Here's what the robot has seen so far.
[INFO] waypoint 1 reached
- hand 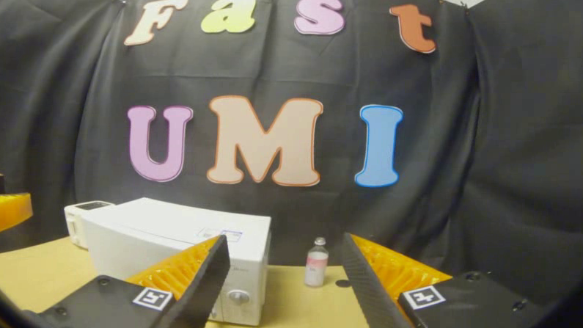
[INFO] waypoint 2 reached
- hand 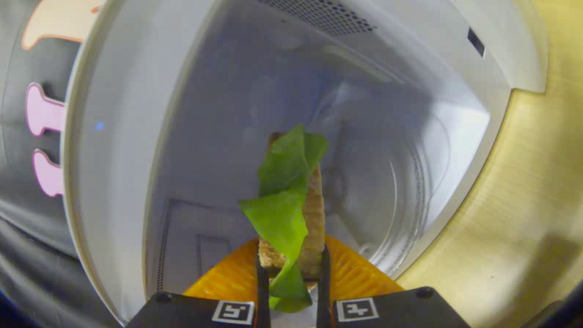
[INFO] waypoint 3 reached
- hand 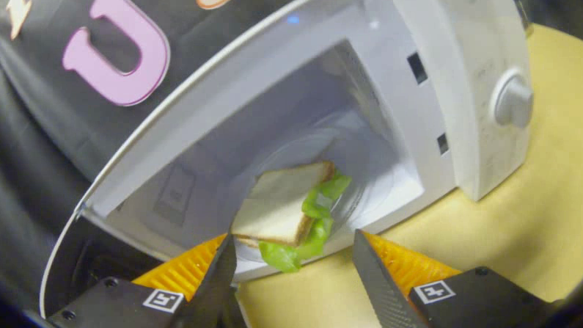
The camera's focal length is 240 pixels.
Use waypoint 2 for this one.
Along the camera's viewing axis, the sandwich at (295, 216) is 11 cm out.
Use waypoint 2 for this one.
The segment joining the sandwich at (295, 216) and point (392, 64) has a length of 13 cm.
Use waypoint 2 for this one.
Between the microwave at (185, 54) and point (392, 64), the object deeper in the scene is point (392, 64).
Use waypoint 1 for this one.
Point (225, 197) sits 78 cm from the camera.
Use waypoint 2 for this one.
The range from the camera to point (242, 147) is 34 cm.
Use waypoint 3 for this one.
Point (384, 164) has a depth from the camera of 27 cm.
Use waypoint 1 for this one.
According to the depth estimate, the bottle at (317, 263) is 65 cm from the camera.
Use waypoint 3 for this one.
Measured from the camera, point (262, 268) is 27 cm away.
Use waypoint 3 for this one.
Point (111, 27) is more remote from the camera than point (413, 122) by 18 cm.
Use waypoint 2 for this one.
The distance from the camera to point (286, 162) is 12 cm.
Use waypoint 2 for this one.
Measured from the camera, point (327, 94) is 33 cm away.
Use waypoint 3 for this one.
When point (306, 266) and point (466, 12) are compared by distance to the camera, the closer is point (466, 12).
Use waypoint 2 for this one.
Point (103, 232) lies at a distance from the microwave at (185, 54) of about 8 cm.
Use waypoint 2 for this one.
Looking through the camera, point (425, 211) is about 17 cm away.
